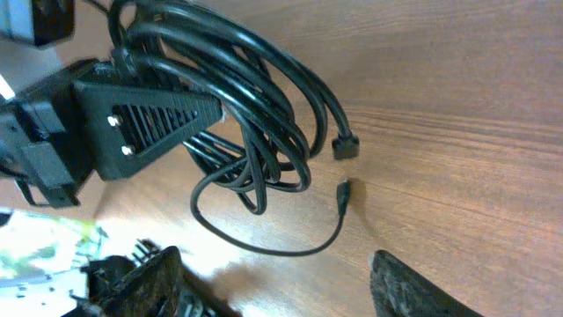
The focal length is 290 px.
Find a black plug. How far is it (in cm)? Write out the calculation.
Pixel: (343, 189)
Opposite edges: (343, 182), (343, 215)
Span in the image = 215 − 182 = 33 px
True span ≈ 4.4 cm
Depth = focal length × true span ÷ span in the image = 290 × 4.4 ÷ 33 = 38.7 cm
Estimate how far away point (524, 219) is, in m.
0.268
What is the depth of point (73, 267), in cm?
40.0
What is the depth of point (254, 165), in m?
0.162
